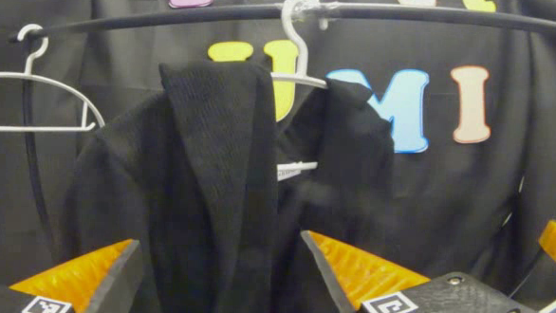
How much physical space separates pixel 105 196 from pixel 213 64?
151mm

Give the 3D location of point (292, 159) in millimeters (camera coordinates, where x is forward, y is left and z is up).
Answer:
(366, -18, -5)

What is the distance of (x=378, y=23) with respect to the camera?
37.40 inches

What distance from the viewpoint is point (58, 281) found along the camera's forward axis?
0.094 meters

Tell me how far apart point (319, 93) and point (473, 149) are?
1.009 metres

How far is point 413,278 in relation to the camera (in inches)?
4.43

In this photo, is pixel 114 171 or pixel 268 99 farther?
pixel 268 99

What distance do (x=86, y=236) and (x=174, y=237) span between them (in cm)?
7.3

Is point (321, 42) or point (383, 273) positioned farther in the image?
point (321, 42)

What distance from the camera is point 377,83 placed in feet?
3.207

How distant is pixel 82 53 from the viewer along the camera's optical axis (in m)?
0.965

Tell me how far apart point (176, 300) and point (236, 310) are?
0.213 ft

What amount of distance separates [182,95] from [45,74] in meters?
0.981

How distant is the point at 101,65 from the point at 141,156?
1032 millimetres

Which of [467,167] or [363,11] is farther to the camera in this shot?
[467,167]

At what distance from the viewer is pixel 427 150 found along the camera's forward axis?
3.335 feet

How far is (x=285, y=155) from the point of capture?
366 millimetres

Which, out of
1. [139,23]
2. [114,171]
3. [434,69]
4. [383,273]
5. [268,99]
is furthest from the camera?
[434,69]

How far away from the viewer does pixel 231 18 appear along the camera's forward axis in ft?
1.025

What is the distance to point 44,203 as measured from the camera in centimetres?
45.8

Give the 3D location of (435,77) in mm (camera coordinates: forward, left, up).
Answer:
(968, -590, 283)

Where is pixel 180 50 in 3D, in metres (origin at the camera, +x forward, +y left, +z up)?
(1.001, 0.352, 0.435)

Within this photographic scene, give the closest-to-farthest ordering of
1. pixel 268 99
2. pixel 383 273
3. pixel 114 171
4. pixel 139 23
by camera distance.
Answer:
pixel 383 273
pixel 114 171
pixel 268 99
pixel 139 23
